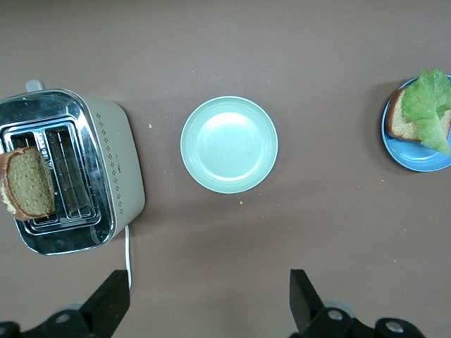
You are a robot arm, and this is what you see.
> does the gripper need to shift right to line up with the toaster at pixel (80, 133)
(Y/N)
N
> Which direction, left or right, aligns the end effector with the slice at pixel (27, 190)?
left
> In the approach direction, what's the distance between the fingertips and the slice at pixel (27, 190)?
22.5 centimetres
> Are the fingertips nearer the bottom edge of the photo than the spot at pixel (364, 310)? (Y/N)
N
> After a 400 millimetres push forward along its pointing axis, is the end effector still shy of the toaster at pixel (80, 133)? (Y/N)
N
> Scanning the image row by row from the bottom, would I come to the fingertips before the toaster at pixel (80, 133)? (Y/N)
Y
